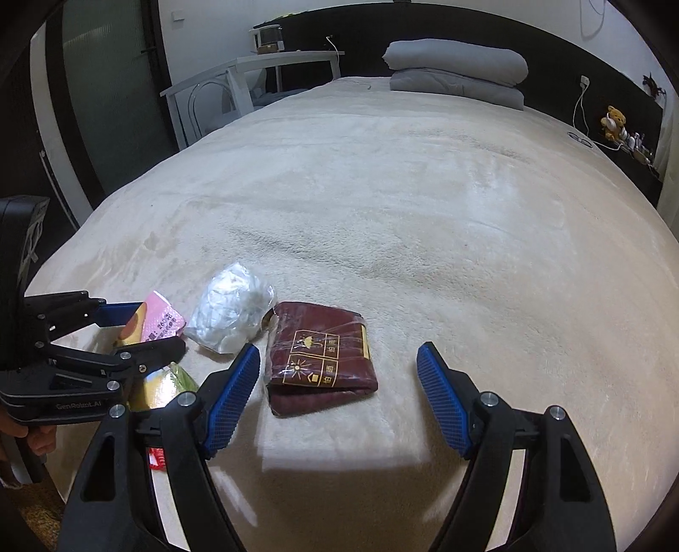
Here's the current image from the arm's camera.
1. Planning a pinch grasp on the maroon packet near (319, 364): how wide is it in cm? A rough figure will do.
5
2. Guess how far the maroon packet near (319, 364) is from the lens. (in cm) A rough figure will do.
11
